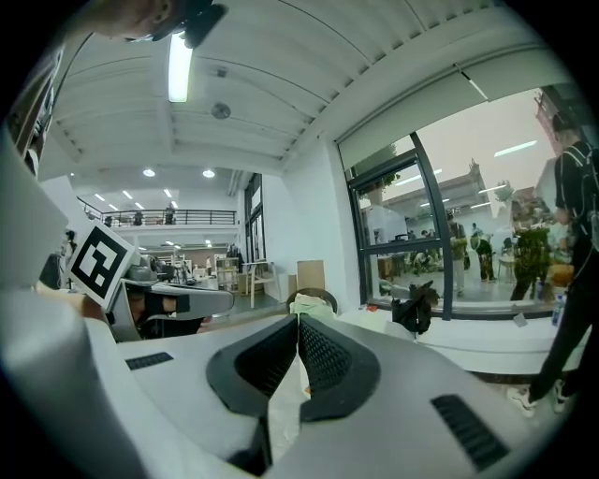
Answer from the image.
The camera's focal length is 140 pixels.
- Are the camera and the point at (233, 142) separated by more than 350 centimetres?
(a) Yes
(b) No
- (b) No
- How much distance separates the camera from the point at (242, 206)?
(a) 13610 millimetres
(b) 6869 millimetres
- (b) 6869 millimetres
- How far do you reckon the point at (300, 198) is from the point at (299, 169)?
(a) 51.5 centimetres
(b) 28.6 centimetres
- (a) 51.5 centimetres
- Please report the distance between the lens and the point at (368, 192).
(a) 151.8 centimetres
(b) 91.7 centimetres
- (a) 151.8 centimetres
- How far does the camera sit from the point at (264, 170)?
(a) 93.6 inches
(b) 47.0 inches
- (a) 93.6 inches
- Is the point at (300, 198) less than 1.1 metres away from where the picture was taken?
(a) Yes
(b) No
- (b) No
